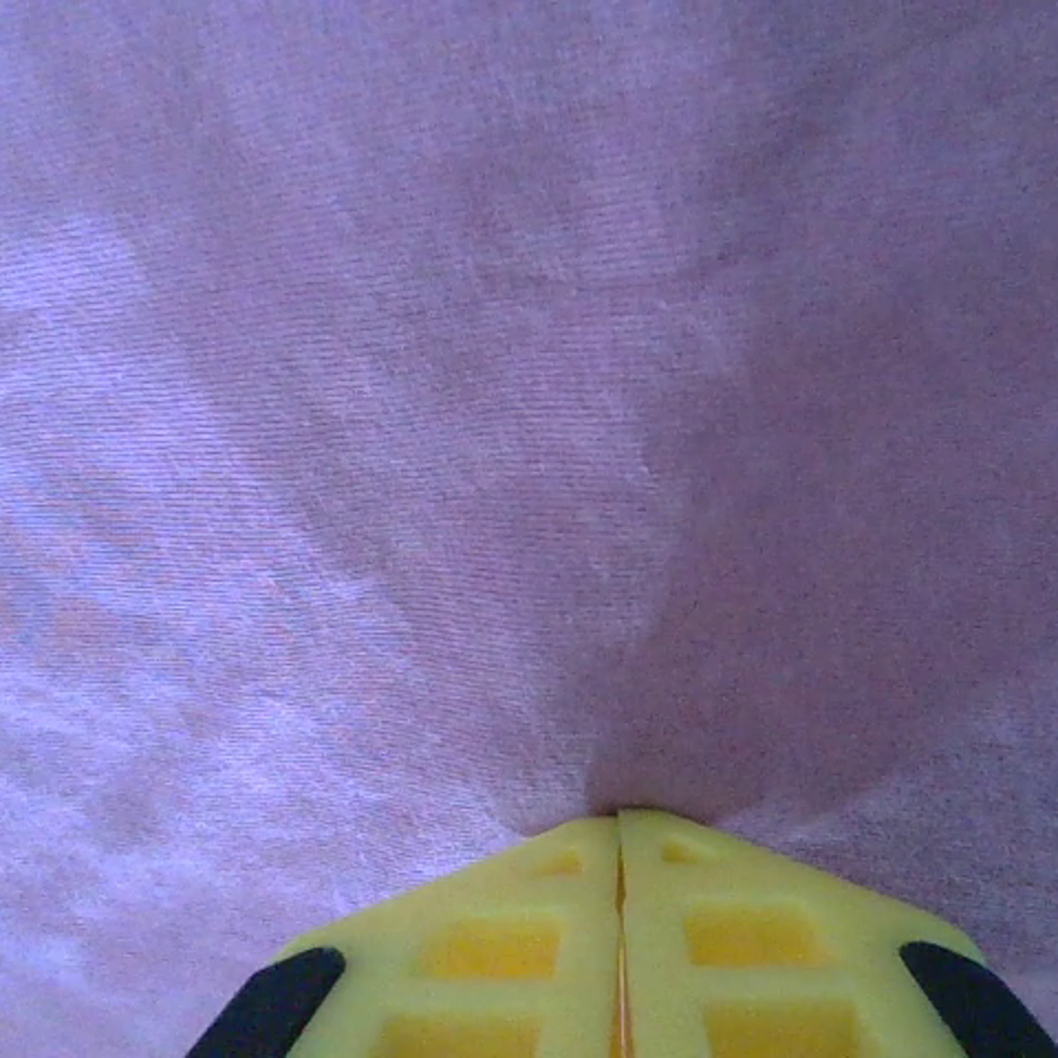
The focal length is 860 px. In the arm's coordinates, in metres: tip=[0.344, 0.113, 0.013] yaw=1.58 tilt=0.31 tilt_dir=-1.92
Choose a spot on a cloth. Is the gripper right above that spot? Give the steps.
Cloth: at (459, 441)
Spot straight below the gripper: (624, 851)
Gap right in the picture ≈ -0.016 m
Gap up in the picture ≈ 0.045 m
Picture right, in the arm's axes = (cos(yaw), sin(yaw)) = (cos(1.58), sin(1.58)) = (-0.009, 1.000)
Picture up, in the arm's axes = (-sin(yaw), cos(yaw)) = (-1.000, -0.009)
Move = gap right × picture right + gap up × picture up = -0.016 × (-0.009, 1.000) + 0.045 × (-1.000, -0.009) = (-0.045, -0.016) m
Target = tip + move = (0.344, 0.113) + (-0.045, -0.016) = (0.299, 0.097) m
Distance to move = √((-0.045)² + (-0.016)²) = 0.048 m
Lined up (within 0.02 m)? 0.048 ≥ 0.02, so no
